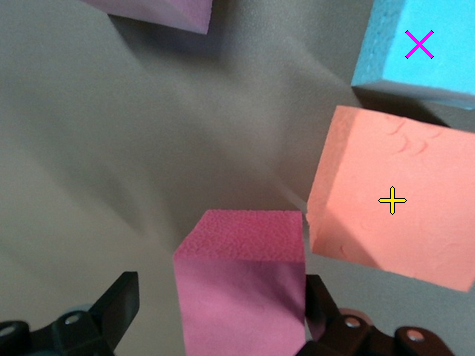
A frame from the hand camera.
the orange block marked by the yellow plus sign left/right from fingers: right by 0.07 m
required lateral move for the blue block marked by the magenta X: right
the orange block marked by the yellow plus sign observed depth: 0.11 m
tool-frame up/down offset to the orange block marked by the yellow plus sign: up by 0.06 m
